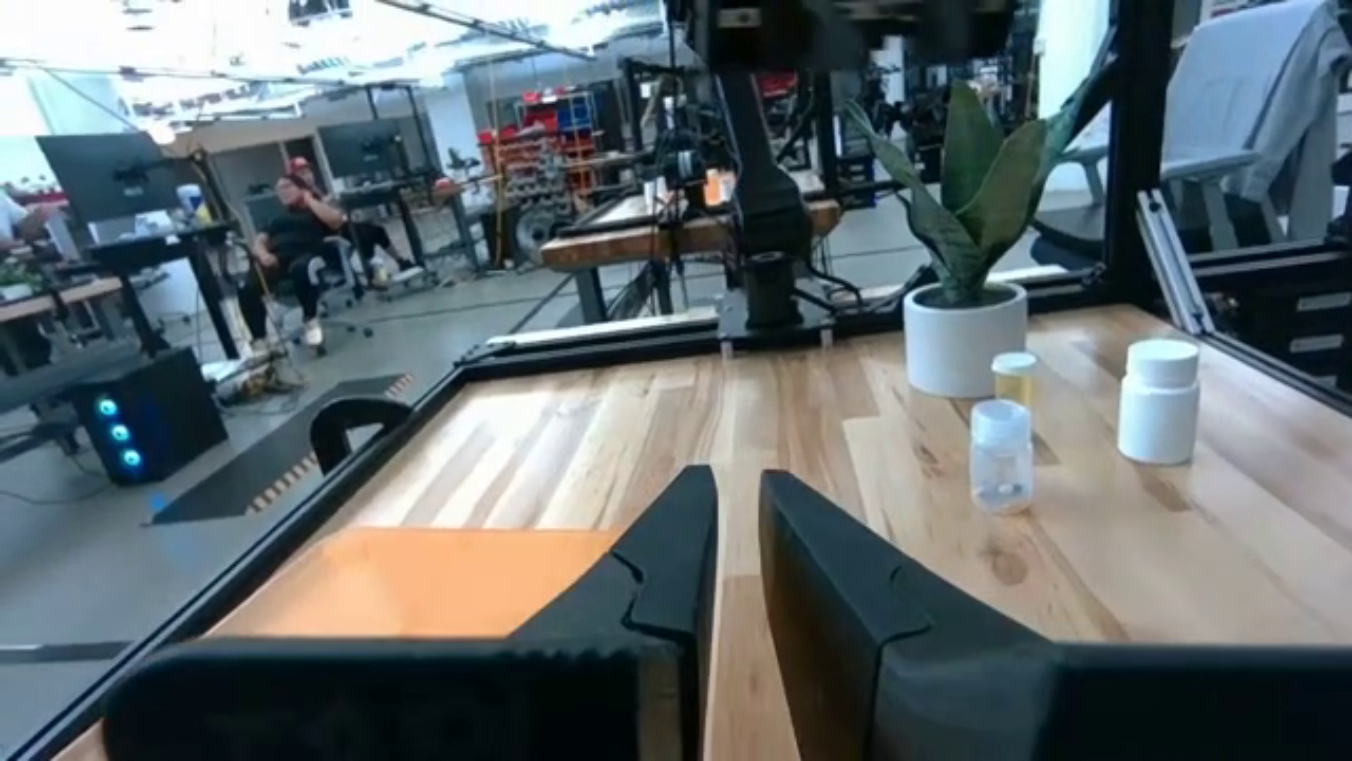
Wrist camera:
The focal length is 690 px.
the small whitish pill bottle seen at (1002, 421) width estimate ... 3 centimetres
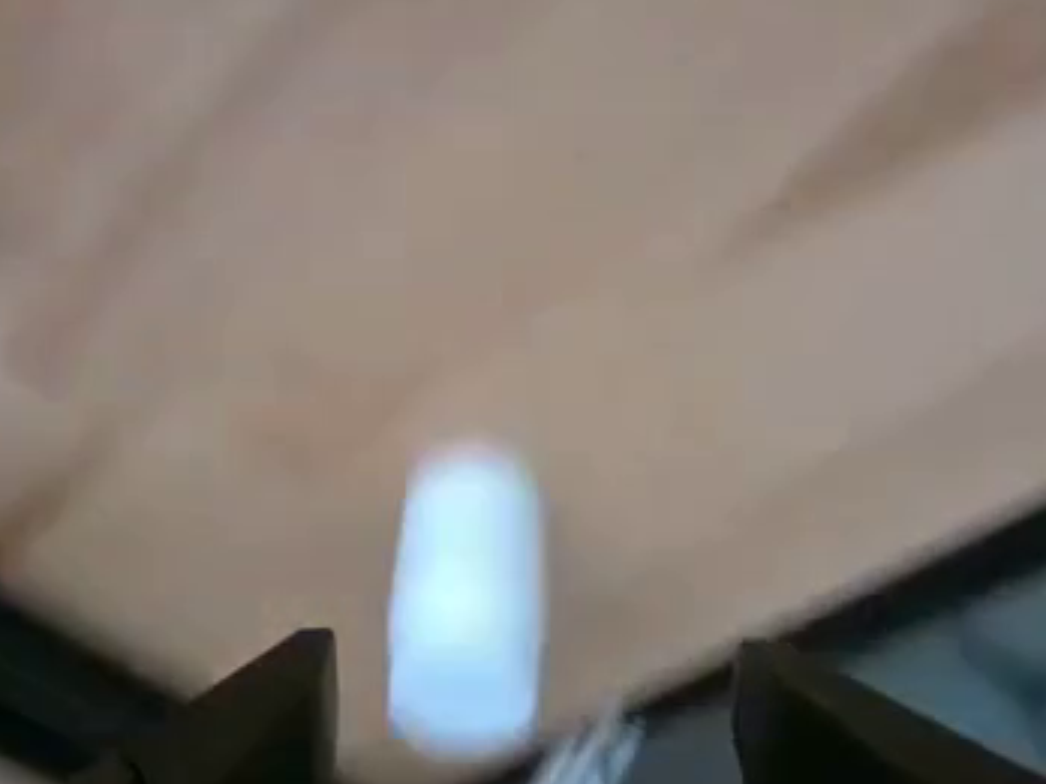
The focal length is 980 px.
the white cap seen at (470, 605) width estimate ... 4 centimetres
